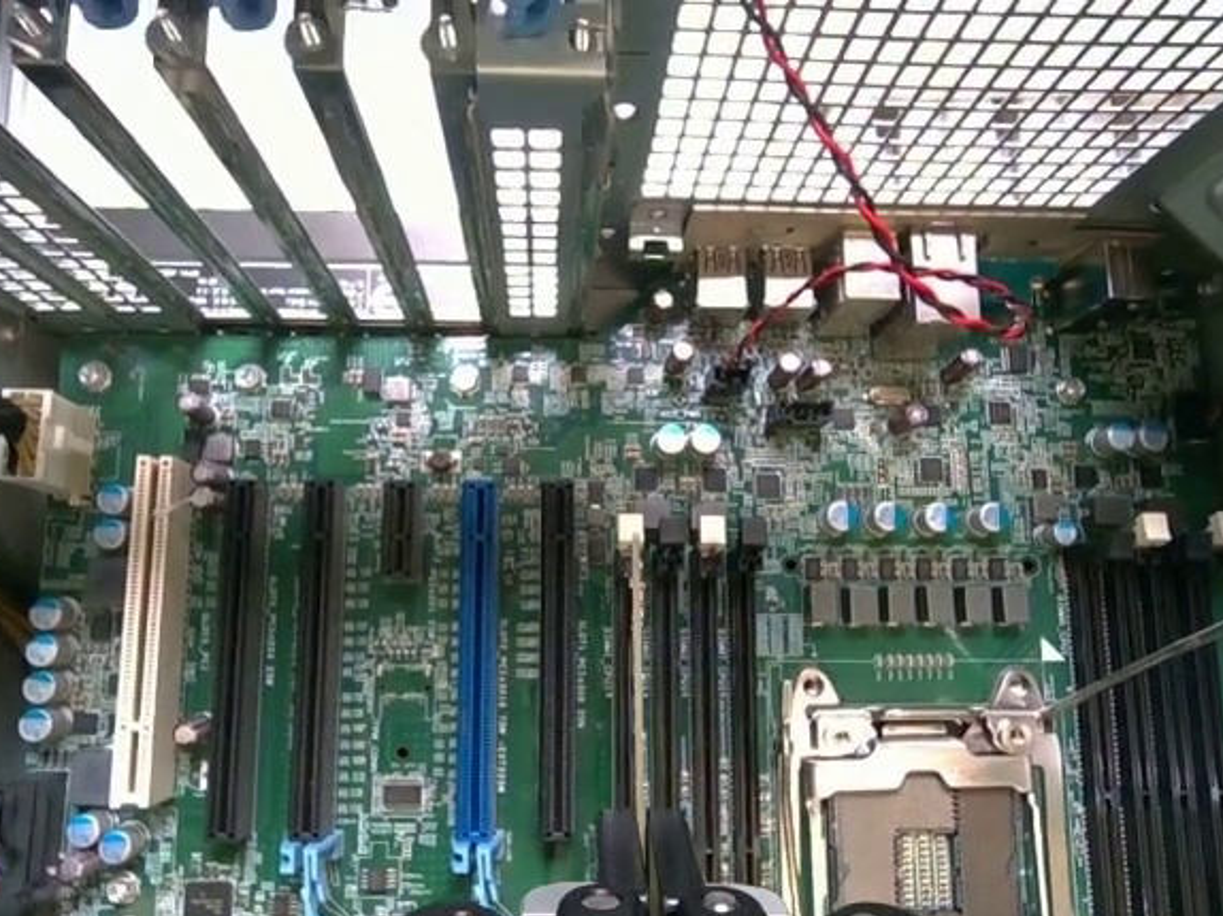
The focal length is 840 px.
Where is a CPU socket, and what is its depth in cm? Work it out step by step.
Position in the image: (923, 833)
Edge pixels: (783, 821), (1068, 821)
Apparent size = 1068 − 783 = 285 px
Real size ≈ 7.8 cm
Depth = focal length × real size / apparent size = 840 × 7.8 / 285 = 23.0 cm
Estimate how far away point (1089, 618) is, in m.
0.23
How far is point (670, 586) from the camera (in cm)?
22.4
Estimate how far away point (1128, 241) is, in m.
0.22
